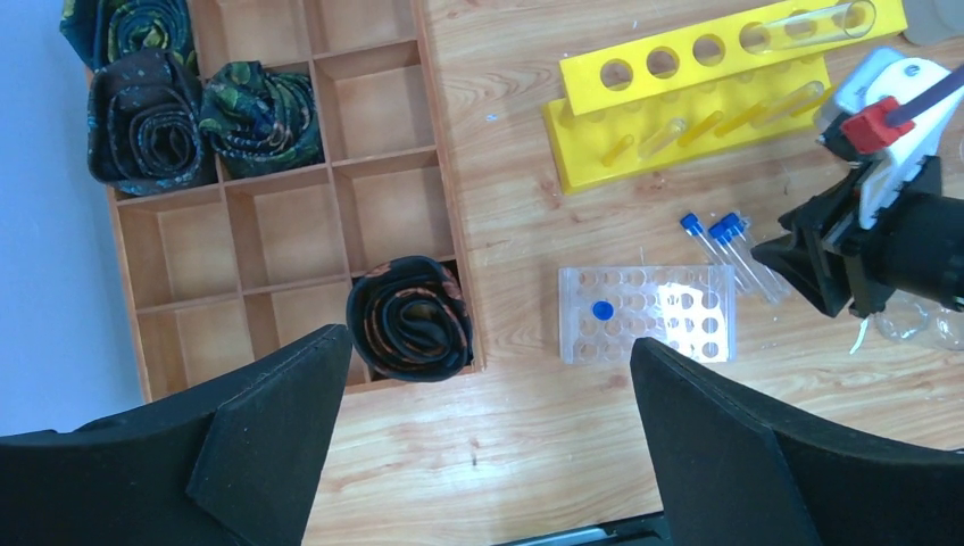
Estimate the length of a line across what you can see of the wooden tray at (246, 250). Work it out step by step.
Actual size ≈ 25.6 cm
Edge pixels: (111, 211), (443, 151)
Size in pixels = √((443 - 111)² + (211 - 151)²) = 337 px
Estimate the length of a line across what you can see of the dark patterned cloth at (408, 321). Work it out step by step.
Actual size ≈ 8.9 cm
Edge pixels: (390, 262), (427, 381)
Size in pixels = √((427 - 390)² + (381 - 262)²) = 125 px
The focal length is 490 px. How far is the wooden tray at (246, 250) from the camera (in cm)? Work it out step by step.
Distance = focal length × actual size / size in pixels = 490 × 25.6 / 337 = 37.2 cm
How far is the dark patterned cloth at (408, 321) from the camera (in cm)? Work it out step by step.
Distance = focal length × actual size / size in pixels = 490 × 8.9 / 125 = 34.9 cm
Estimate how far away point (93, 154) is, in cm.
34.9
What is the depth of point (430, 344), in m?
0.37
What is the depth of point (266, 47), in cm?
41.3
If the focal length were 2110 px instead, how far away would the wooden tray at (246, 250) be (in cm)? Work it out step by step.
Distance = focal length × actual size / size in pixels = 2110 × 25.6 / 337 = 160.3 cm
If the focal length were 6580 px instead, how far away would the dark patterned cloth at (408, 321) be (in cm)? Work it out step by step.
Distance = focal length × actual size / size in pixels = 6580 × 8.9 / 125 = 468.5 cm
